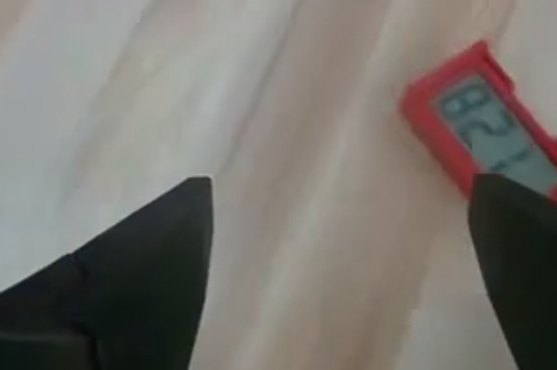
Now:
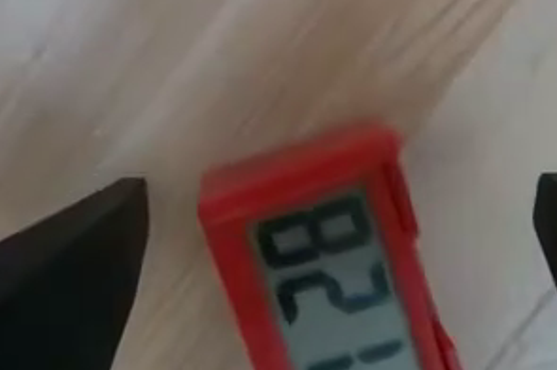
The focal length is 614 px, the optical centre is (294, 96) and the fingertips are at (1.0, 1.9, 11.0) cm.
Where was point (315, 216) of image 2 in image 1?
[461, 94]
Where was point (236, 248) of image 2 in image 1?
[430, 115]
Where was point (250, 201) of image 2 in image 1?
[428, 92]
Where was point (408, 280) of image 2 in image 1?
[522, 114]
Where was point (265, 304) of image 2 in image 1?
[453, 143]
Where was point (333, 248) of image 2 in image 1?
[475, 107]
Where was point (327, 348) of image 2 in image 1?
[493, 158]
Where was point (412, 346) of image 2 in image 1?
[540, 149]
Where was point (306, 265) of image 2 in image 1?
[466, 118]
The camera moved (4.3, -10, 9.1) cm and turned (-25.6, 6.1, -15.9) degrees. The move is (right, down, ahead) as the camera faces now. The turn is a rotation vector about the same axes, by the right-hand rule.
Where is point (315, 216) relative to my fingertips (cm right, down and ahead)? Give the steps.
Match in image 1: (461, 94)
Lens distortion: small
Corrected for the turn = (461, 94) rotated by (25.6, -6.1, 15.9) degrees = (438, -151)
Shift in y = -151 - 216 = -367 px
Pixels from centre = -151 - 96 = -247 px
Depth = (focal length * move down - pixels from centre * move ahead) / shift = (614 * (-10) - (-247) * 9.1) / (-367) = (-6140 - (-2247.7)) / (-367) = -3892.3 / (-367) = 10.6 cm
Right of the camera = (x - centre x) * depth / focal length = (315 - 294) * 10.6 / 614 = 0.4 cm
Down from the camera = (y - centre y) * depth / focal length = (216 - 96) * 10.6 / 614 = 2.1 cm
From the fingertips = (right, down, depth) - fingertips = (0.4, 2.1, 10.6) - (1.0, 1.9, 11.0) = (-0.6, 0.2, -0.4) cm
Is that point where the fingertips would close? yes
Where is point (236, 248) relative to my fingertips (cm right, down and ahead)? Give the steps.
Match in image 1: (430, 115)
Lens distortion: small
Corrected for the turn = (430, 115) rotated by (25.6, -6.1, 15.9) degrees = (399, -138)
Shift in y = -138 - 248 = -386 px
Pixels from centre = -138 - 96 = -234 px
Depth = (focal length * move down - pixels from centre * move ahead) / shift = (614 * (-10) - (-234) * 9.1) / (-386) = (-6140 - (-2129.4)) / (-386) = -4010.6 / (-386) = 10.4 cm
Right of the camera = (x - centre x) * depth / focal length = (236 - 294) * 10.4 / 614 = -1.0 cm
Down from the camera = (y - centre y) * depth / focal length = (248 - 96) * 10.4 / 614 = 2.6 cm
From the fingertips = (right, down, depth) - fingertips = (-1.0, 2.6, 10.4) - (1.0, 1.9, 11.0) = (-2.0, 0.7, -0.6) cm
Is that point where the fingertips would close? yes
